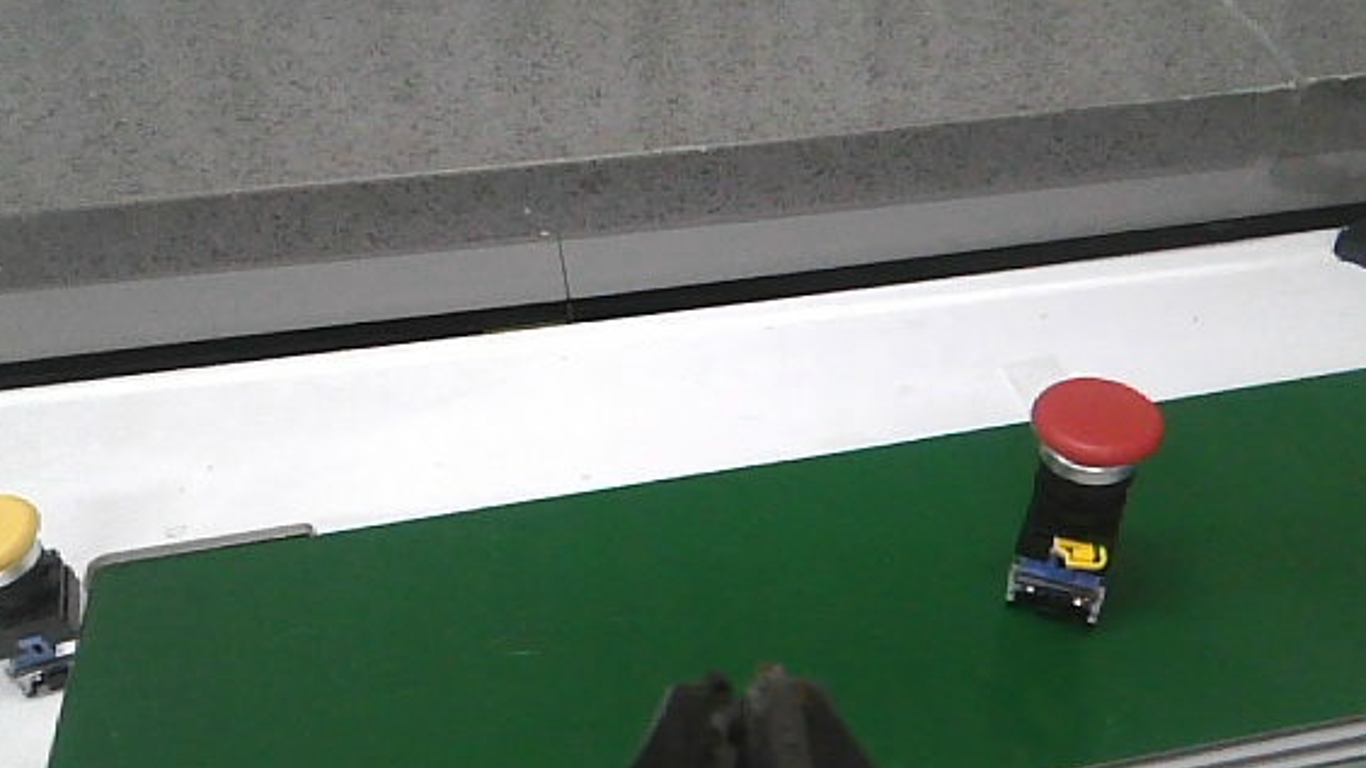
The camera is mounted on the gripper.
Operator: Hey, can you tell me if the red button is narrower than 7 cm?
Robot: yes
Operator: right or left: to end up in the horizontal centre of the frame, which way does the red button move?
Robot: left
